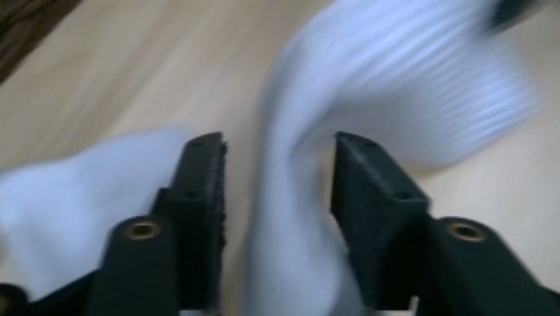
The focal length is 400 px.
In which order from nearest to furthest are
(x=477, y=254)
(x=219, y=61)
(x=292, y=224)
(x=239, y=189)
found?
(x=477, y=254) < (x=292, y=224) < (x=239, y=189) < (x=219, y=61)

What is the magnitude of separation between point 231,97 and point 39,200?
7.5 centimetres

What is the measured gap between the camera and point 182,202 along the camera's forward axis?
0.240ft

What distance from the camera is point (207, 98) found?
15.2 cm

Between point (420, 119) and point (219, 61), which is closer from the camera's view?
point (420, 119)

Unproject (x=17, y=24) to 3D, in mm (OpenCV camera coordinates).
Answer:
(-99, -50, 140)

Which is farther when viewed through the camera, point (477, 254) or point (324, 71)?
point (324, 71)

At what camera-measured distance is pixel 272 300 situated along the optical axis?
0.274 feet

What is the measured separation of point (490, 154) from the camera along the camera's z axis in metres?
0.15

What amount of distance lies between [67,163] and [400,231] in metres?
0.10

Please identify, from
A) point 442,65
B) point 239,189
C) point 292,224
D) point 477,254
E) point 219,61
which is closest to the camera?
point 477,254

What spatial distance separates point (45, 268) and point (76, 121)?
6.1 cm

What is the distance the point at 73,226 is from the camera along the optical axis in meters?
0.11

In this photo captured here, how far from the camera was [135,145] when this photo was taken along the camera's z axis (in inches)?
5.09

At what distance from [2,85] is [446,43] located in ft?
0.51

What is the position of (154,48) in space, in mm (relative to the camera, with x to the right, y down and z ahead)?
(-52, -45, 159)

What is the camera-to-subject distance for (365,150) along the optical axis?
3.70 inches

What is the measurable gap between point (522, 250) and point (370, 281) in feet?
0.27

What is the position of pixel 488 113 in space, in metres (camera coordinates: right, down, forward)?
(0.071, -0.015, 0.144)

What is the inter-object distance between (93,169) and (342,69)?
0.270 ft

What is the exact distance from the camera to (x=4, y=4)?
0.13 meters

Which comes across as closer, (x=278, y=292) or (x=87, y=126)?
(x=278, y=292)

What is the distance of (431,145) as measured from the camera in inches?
5.46
